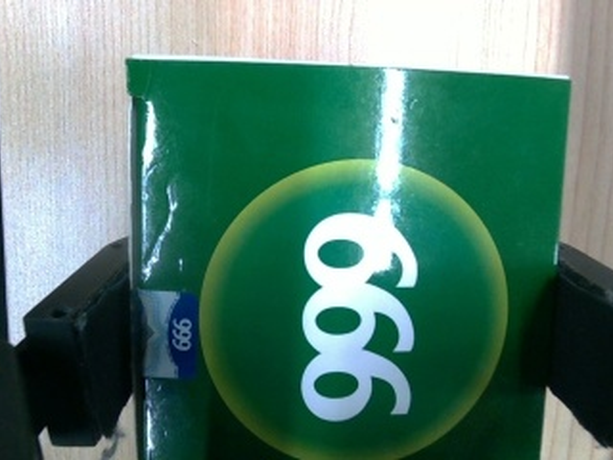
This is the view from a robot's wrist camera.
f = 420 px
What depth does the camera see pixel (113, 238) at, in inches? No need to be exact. Approximately 6 inches.
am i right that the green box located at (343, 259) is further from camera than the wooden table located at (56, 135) Nope
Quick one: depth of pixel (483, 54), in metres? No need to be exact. Around 0.15 metres.
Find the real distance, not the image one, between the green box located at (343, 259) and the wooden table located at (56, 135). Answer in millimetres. My estimate is 121 millimetres.
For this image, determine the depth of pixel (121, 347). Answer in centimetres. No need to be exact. Around 8 centimetres.
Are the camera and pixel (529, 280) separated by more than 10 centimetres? Nope
